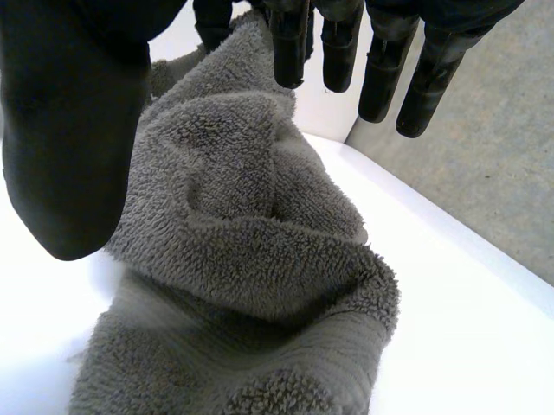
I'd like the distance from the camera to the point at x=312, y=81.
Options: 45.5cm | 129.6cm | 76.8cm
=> 76.8cm
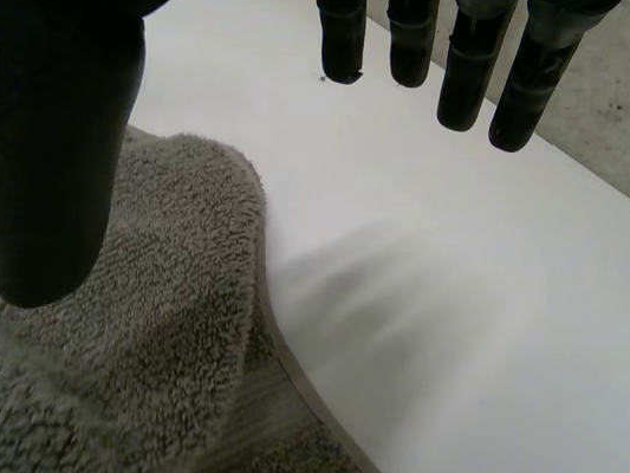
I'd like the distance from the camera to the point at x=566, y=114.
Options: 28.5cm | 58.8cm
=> 58.8cm
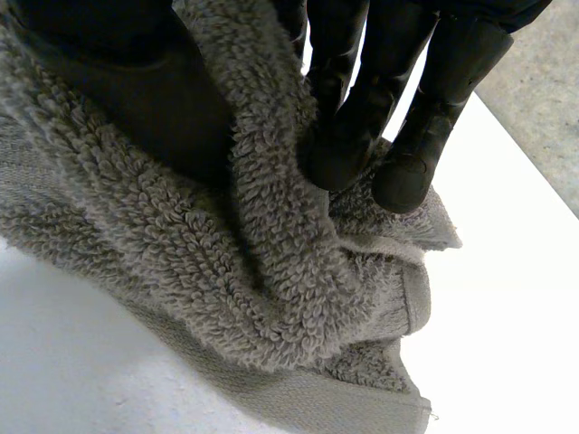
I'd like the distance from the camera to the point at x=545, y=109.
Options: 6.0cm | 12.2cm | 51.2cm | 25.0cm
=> 51.2cm
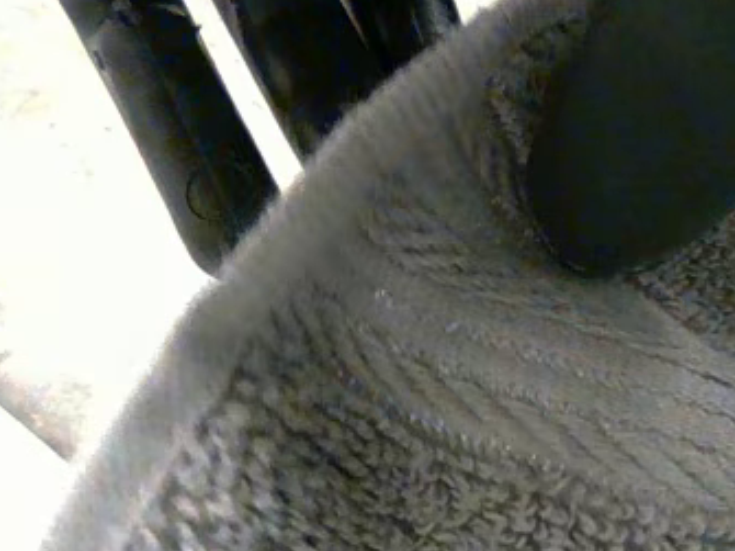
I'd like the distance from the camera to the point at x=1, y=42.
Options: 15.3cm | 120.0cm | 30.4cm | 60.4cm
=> 60.4cm
